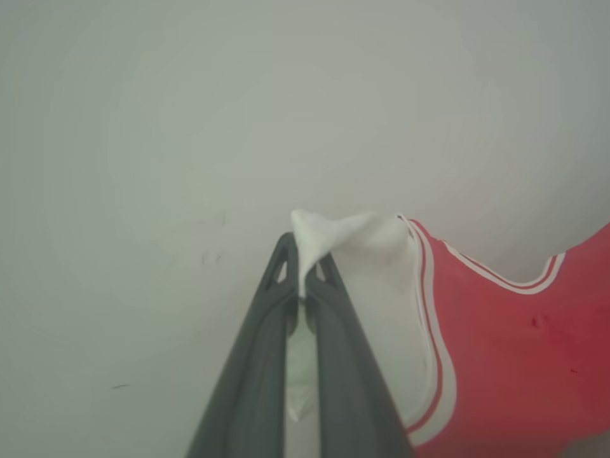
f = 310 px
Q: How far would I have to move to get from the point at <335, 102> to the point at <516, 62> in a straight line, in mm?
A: 178
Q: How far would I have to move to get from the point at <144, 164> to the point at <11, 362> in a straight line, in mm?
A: 206
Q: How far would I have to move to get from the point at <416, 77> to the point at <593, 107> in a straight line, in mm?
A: 216
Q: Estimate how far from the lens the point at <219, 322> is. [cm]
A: 28.4
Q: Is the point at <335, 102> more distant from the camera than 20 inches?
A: No.
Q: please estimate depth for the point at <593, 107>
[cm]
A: 30.3
